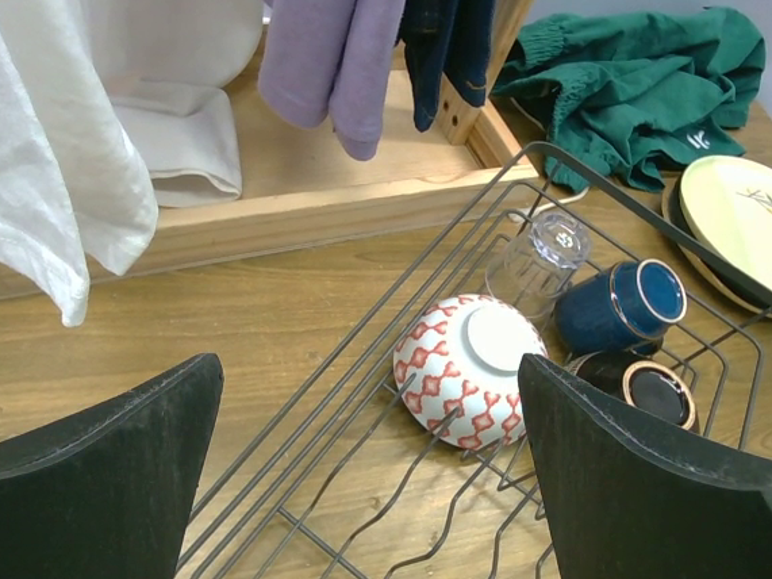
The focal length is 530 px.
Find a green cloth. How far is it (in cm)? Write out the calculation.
Location: (638, 92)
Opposite edges: (626, 15), (634, 185)
Size in the image = sqrt((634 - 626)**2 + (185 - 15)**2) = 170 px
Physical size ~ 18.2 cm
Distance from the camera = focal length * physical size / size in the image = 530 * 18.2 / 170 = 56.7 cm
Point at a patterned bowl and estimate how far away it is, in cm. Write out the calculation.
Location: (461, 355)
Opposite edges: (445, 440), (487, 295)
Size in the image = sqrt((487 - 445)**2 + (440 - 295)**2) = 151 px
Physical size ~ 10.4 cm
Distance from the camera = focal length * physical size / size in the image = 530 * 10.4 / 151 = 36.5 cm
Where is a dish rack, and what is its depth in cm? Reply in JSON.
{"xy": [344, 514], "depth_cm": 34.2}
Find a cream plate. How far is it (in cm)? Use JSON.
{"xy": [749, 213], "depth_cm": 55.4}
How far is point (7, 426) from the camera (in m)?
0.32
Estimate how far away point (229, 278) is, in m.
0.41
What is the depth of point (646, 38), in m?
0.58
